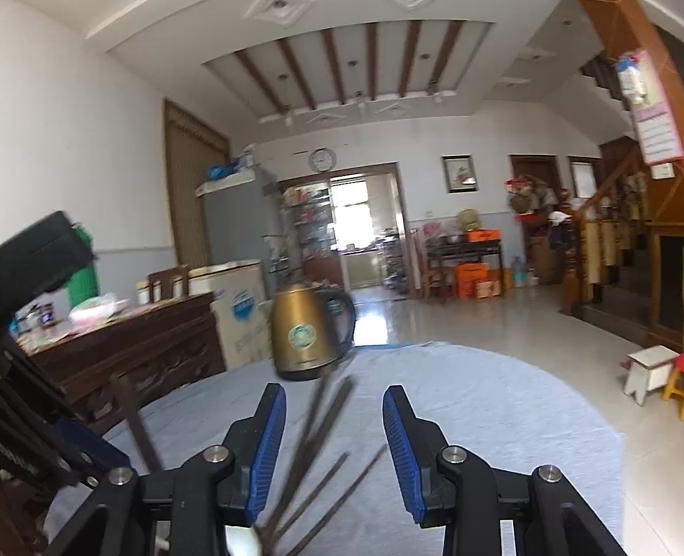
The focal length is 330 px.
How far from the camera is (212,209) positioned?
304.8 cm

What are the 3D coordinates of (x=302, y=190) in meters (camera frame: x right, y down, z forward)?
(-0.575, -1.313, 4.769)

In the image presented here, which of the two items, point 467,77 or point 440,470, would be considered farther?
point 467,77

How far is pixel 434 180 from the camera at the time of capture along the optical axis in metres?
4.590

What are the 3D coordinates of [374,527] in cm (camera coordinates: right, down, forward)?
(3.3, 23.0, 23.9)

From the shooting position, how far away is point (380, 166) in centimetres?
462.8

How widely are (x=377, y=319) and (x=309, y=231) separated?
1.832 metres

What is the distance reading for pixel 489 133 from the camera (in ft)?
14.467

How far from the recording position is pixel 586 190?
4333 mm

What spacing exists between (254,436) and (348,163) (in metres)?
4.901

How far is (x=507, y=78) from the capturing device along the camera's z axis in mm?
3513

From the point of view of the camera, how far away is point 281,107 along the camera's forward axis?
144.15 inches

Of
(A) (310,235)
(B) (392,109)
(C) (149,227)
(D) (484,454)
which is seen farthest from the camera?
(A) (310,235)

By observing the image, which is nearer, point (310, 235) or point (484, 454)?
point (484, 454)

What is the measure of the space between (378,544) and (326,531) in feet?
0.176

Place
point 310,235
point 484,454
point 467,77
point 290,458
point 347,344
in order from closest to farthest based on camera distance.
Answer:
point 484,454
point 290,458
point 347,344
point 467,77
point 310,235

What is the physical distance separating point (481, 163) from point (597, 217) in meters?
2.382

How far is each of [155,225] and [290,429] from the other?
237.0 cm

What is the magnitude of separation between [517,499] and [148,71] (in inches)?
124.93

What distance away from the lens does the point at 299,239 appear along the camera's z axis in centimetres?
474.1

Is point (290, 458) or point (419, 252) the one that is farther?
point (419, 252)

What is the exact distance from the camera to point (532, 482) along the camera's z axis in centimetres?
6.1

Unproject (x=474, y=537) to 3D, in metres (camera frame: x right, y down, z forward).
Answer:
(0.028, 0.052, 0.047)
